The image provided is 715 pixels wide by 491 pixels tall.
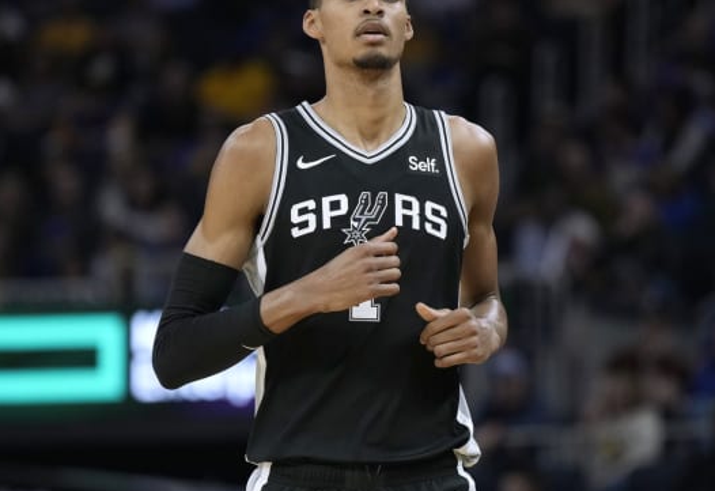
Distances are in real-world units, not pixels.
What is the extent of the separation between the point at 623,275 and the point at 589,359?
70 cm

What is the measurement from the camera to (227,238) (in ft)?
32.2

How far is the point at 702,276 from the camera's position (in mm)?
28489

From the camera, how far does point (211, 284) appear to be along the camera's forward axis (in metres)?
9.88

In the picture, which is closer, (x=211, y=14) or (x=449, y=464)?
(x=449, y=464)

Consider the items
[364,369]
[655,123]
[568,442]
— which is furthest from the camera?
[655,123]

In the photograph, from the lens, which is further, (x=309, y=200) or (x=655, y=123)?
(x=655, y=123)

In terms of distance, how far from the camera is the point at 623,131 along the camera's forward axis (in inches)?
1240

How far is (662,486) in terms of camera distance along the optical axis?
76.1ft

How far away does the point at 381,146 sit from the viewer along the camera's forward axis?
32.8ft

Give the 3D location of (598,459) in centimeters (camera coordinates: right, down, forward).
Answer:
(164, 145, 2528)

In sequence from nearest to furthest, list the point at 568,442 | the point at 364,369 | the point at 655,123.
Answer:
the point at 364,369 < the point at 568,442 < the point at 655,123

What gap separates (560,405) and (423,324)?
1789cm

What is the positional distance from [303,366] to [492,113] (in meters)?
24.1

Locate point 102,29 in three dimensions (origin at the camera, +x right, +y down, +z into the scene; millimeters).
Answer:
(-2517, -2135, 36631)

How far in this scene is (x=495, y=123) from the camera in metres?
33.7

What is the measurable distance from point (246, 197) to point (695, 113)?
69.6 ft

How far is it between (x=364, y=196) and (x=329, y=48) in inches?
21.5

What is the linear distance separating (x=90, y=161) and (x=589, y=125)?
4.42 m

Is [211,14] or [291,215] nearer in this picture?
[291,215]

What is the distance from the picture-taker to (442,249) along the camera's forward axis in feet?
32.1

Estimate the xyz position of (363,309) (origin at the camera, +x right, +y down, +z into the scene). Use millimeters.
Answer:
(16, 165, 9579)

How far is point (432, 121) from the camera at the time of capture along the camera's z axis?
10.3 meters
